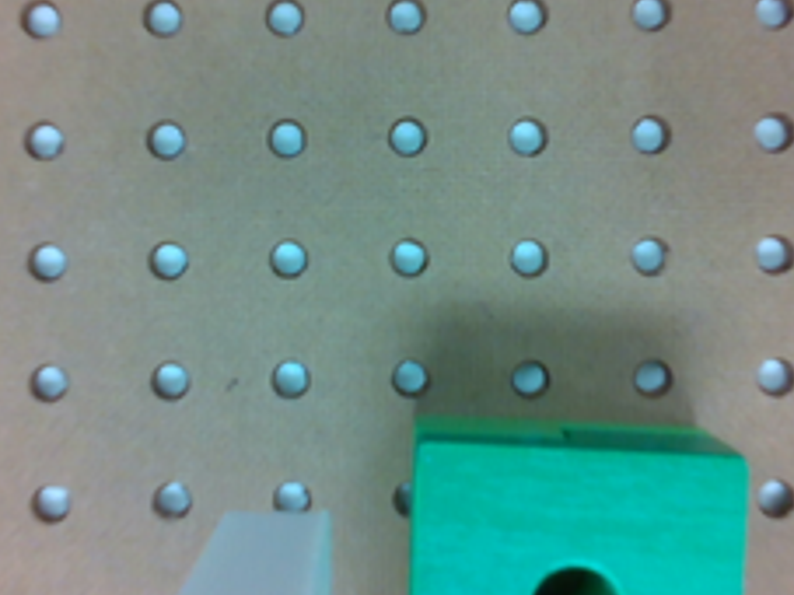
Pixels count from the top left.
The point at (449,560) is thirty-one millimetres above the table.
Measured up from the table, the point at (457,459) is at thirty millimetres.
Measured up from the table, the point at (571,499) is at thirty-one millimetres.
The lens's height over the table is two hundred seventeen millimetres.
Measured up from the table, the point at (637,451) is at thirty millimetres.
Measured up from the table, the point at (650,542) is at thirty-one millimetres.
